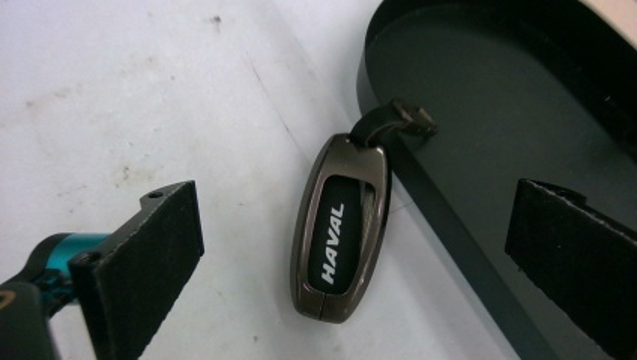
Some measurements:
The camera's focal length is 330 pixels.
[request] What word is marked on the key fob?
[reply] HAVAL
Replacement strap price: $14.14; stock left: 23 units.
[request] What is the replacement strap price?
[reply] $14.14
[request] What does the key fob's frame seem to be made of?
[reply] Metal or metallic-looking plastic
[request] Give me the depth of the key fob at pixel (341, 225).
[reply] 6.1 inches
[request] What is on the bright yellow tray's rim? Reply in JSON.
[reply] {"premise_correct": false, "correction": "The tray is black, not bright yellow."}
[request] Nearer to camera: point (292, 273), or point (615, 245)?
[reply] Point (615, 245)
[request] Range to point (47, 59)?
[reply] 7.7 inches
